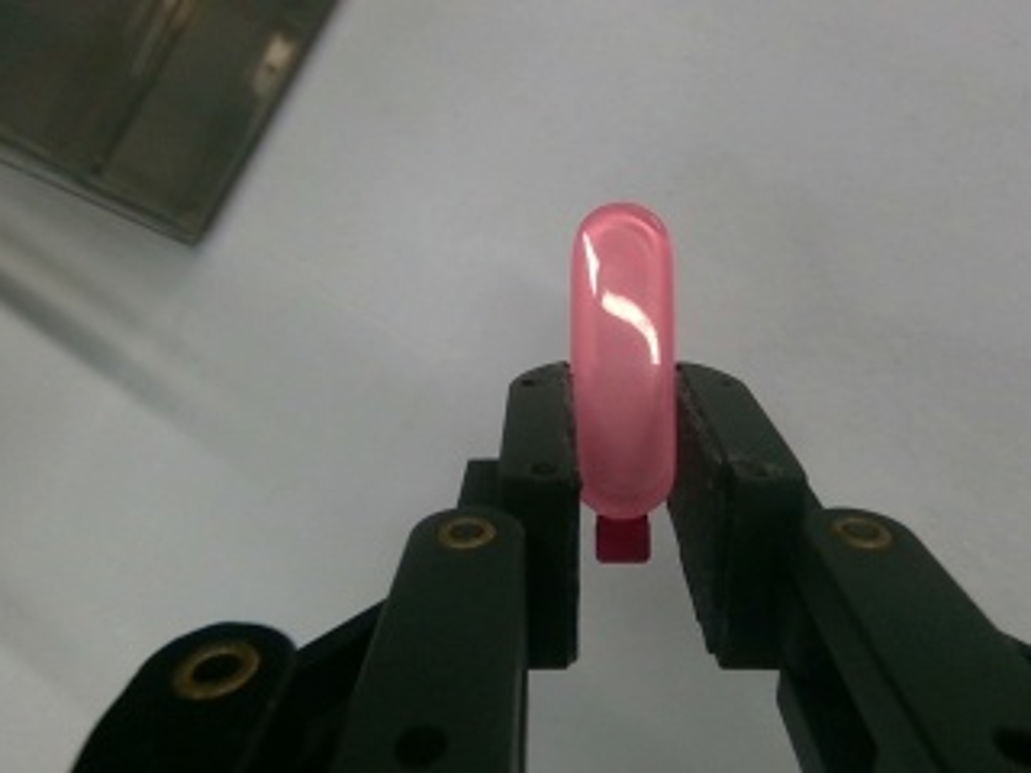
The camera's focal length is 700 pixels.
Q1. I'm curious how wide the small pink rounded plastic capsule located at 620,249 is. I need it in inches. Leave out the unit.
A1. 0.5

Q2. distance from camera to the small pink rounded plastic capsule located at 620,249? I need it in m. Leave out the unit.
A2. 0.087

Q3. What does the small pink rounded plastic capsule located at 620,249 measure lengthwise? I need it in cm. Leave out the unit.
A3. 4.6

